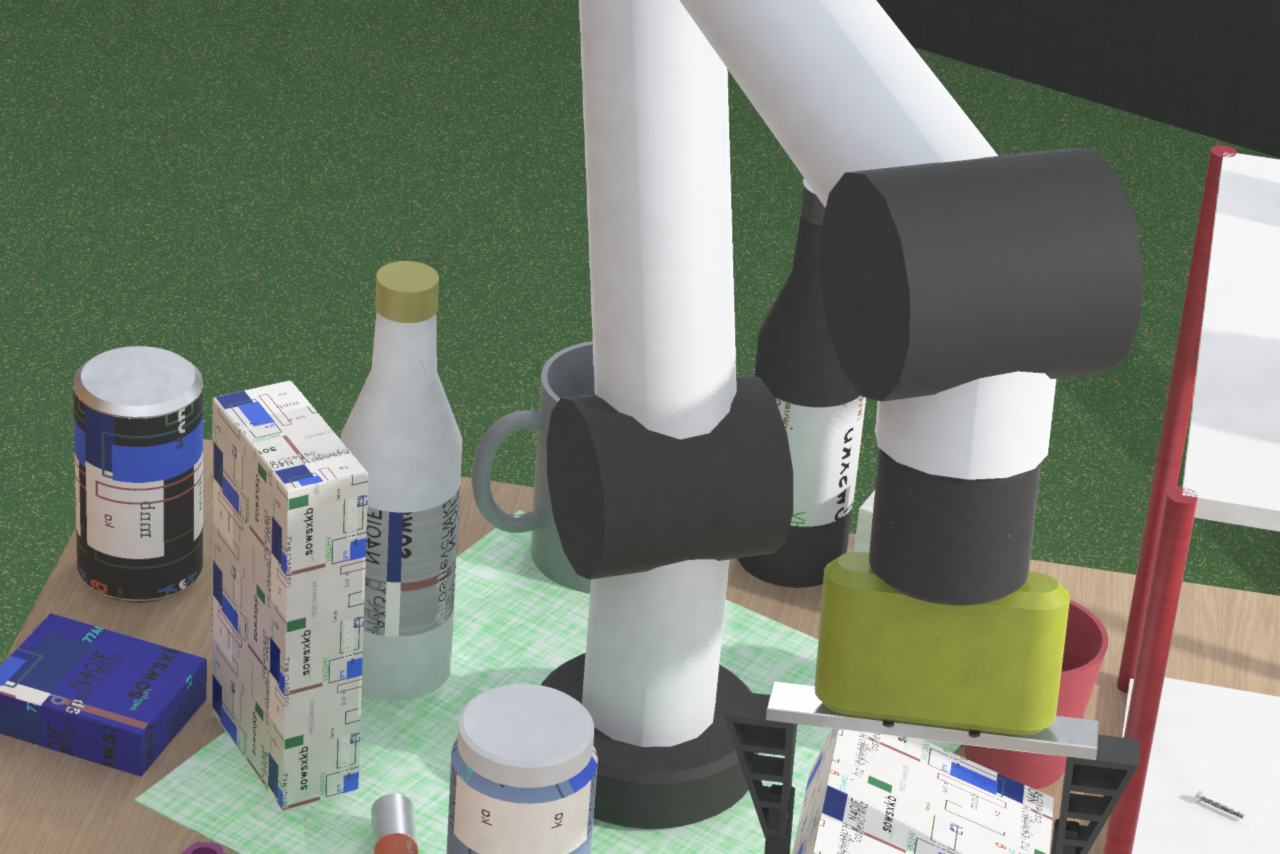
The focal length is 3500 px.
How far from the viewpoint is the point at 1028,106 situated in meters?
4.38

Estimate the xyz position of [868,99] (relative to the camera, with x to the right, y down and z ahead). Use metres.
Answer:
(0.088, -0.126, 1.346)

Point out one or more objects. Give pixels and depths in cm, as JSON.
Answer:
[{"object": "can", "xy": [138, 473], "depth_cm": 178.2}, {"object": "bottle", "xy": [407, 492], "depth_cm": 170.5}]

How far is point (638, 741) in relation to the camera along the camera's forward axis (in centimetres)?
169.6

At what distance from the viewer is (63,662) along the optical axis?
173.8 cm

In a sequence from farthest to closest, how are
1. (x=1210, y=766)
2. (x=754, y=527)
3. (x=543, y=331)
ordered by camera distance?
1. (x=543, y=331)
2. (x=1210, y=766)
3. (x=754, y=527)

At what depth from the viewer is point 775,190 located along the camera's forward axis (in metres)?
4.15

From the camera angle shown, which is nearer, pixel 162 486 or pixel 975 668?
pixel 975 668

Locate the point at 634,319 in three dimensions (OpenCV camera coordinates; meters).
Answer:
(-0.003, -0.049, 1.601)

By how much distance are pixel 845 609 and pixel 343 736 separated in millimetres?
401

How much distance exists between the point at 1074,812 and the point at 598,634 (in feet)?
1.16

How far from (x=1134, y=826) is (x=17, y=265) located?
101.72 inches

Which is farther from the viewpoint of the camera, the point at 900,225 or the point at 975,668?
the point at 975,668

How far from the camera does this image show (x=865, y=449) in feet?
12.08

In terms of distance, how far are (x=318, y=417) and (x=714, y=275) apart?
0.658 ft

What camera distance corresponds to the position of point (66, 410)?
11.942 ft

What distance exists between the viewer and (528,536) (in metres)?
1.91

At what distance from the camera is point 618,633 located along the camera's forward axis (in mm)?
1668
